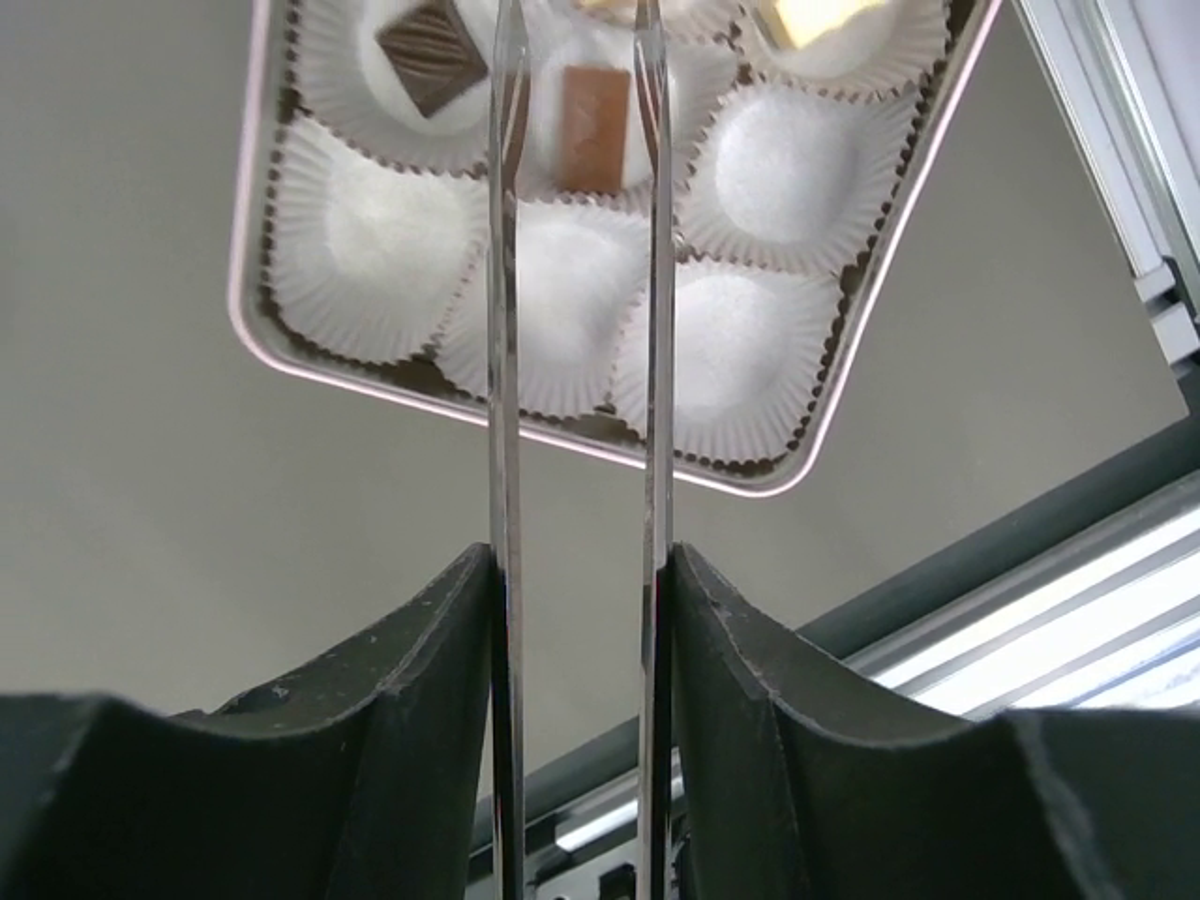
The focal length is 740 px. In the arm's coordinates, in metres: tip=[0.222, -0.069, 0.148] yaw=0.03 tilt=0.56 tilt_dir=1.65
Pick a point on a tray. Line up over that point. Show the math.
Tray: pixel (415, 385)
Spot straight below the gripper: (592, 431)
Error right in the image: about -0.057 m
Error up in the image: about 0.014 m
Image right, in the arm's axes = (cos(yaw), sin(yaw)) = (cos(0.03), sin(0.03)) = (1.000, 0.030)
Image up, in the arm's axes = (-sin(yaw), cos(yaw)) = (-0.030, 1.000)
Move = error right * image right + error up * image up = -0.057 * (1.000, 0.030) + 0.014 * (-0.030, 1.000) = (-0.057, 0.012) m
Goal = tip + move = (0.222, -0.069) + (-0.057, 0.012) = (0.165, -0.057) m
Distance to move = sqrt((-0.057)^2 + 0.012^2) = 0.058 m
Lined up before the move (within 0.02 m)? 0.058 >= 0.02, so no
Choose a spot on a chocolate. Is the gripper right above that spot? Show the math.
Chocolate: pixel (432, 51)
Spot straight below the gripper: (592, 431)
Error right in the image: about -0.051 m
Error up in the image: about 0.115 m
Image right, in the arm's axes = (cos(yaw), sin(yaw)) = (cos(0.03), sin(0.03)) = (1.000, 0.030)
Image up, in the arm's axes = (-sin(yaw), cos(yaw)) = (-0.030, 1.000)
Move = error right * image right + error up * image up = -0.051 * (1.000, 0.030) + 0.115 * (-0.030, 1.000) = (-0.054, 0.113) m
Goal = tip + move = (0.222, -0.069) + (-0.054, 0.113) = (0.168, 0.044) m
Distance to move = sqrt((-0.054)^2 + 0.113^2) = 0.125 m
Lined up (within 0.02 m)? 0.125 >= 0.02, so no
